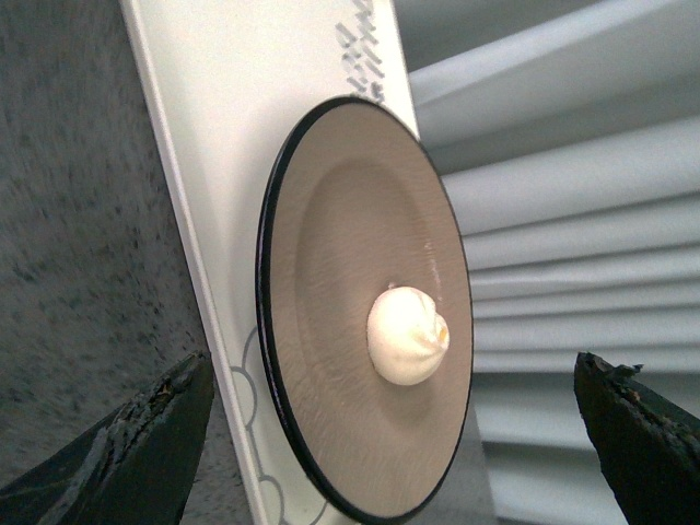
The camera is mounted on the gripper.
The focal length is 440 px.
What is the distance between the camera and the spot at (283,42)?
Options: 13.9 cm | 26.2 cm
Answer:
26.2 cm
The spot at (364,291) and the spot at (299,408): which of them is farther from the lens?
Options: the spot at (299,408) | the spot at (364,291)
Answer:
the spot at (364,291)
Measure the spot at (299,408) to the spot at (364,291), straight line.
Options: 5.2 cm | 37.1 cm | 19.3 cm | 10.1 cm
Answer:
10.1 cm
